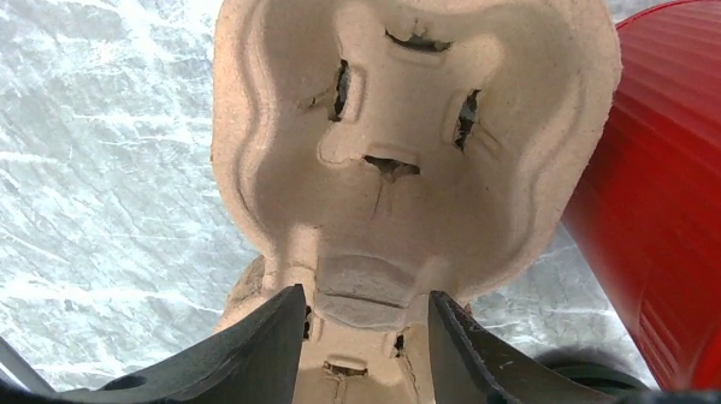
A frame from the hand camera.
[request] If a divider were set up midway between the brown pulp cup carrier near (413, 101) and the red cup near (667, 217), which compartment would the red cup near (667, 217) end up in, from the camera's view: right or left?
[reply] Right
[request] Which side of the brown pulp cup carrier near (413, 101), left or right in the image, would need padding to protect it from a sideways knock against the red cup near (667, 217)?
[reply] Right
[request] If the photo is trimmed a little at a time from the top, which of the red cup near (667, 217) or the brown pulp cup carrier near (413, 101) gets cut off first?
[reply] The brown pulp cup carrier
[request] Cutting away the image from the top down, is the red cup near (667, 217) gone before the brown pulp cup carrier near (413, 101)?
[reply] No
